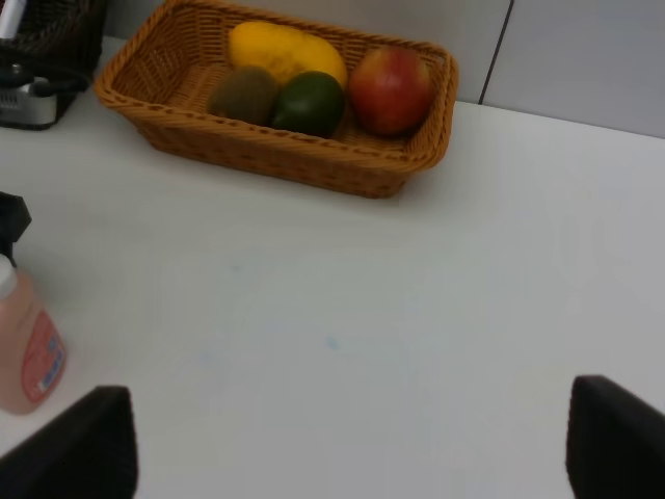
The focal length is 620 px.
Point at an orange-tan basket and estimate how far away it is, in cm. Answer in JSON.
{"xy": [160, 80], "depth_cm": 61.0}
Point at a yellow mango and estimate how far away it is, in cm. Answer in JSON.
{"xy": [285, 51], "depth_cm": 60.5}
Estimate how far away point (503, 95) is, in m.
0.67
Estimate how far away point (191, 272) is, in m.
0.48
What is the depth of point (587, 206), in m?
0.58
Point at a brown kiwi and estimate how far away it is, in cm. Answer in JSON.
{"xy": [245, 94], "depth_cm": 54.7}
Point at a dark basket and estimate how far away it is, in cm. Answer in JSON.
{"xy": [60, 31], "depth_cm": 53.7}
